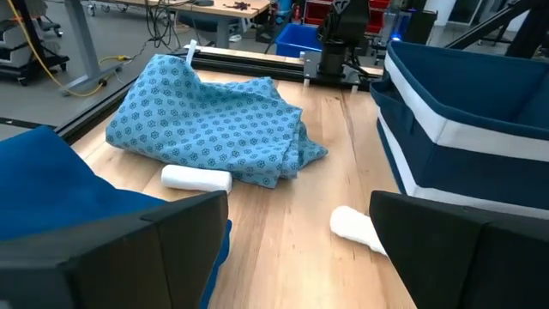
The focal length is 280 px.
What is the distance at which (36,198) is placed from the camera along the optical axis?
0.192m

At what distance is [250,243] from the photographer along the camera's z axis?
0.270m

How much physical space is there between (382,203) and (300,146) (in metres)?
0.297

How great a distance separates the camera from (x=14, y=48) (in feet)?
6.781

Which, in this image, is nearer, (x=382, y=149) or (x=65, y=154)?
(x=65, y=154)

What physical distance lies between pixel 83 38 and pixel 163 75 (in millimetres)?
2516

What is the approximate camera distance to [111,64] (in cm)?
264.8

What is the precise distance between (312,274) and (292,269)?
19 millimetres

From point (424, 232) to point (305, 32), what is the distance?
2.167m

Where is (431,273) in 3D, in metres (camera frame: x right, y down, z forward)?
(0.042, 0.031, 0.074)

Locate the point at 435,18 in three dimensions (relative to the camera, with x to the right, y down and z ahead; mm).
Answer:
(1847, -1611, 3201)

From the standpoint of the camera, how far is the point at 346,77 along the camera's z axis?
61.9cm

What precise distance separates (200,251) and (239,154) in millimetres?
243

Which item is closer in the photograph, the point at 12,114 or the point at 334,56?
the point at 334,56

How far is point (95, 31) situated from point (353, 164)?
401.3 cm

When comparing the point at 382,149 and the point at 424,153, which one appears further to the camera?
the point at 382,149

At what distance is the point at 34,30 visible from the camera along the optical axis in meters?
2.114

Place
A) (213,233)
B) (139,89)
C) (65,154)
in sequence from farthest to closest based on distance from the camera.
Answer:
(139,89), (65,154), (213,233)

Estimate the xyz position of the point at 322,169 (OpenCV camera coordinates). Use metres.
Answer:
(0.061, 0.017, 0.376)

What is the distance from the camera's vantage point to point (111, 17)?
12.669ft

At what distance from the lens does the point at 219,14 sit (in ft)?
5.482

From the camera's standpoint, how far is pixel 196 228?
8.1cm

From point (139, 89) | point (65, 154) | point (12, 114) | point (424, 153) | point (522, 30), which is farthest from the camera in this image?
point (12, 114)
